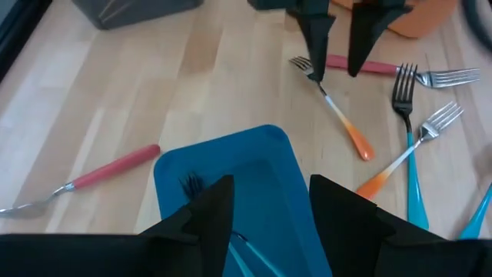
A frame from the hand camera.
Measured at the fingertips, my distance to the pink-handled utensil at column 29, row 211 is 304 mm.
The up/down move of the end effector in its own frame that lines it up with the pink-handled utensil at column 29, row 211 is 110 mm down.
